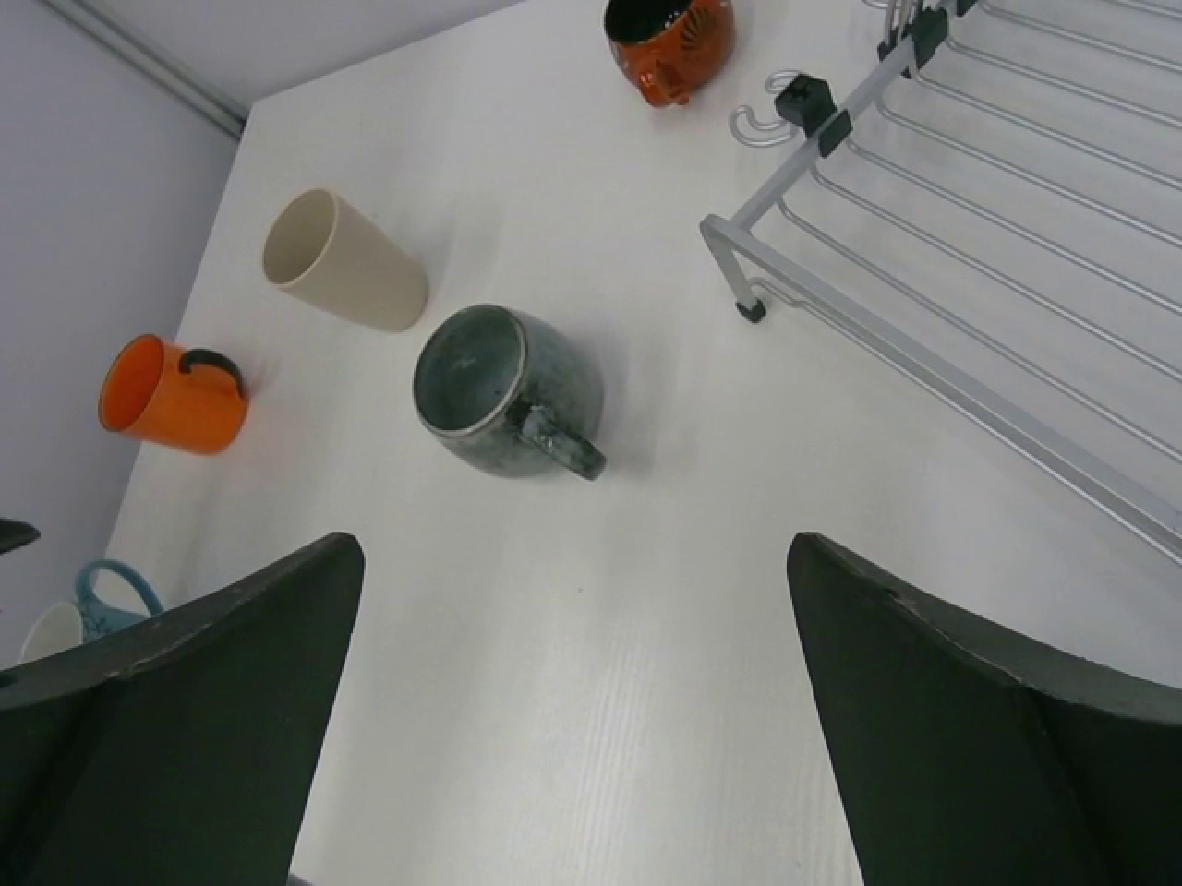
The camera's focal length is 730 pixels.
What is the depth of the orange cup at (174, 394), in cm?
60.1
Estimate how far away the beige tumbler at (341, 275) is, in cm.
51.7
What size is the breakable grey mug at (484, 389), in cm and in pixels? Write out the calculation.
Actual span: about 11.0 cm
Edge pixels: (414, 386), (600, 394)
Span in the image = sqrt((600 - 414)^2 + (394 - 386)^2) = 186 px
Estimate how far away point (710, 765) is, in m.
0.359
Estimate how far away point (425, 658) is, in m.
0.467
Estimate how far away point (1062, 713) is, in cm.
6.6
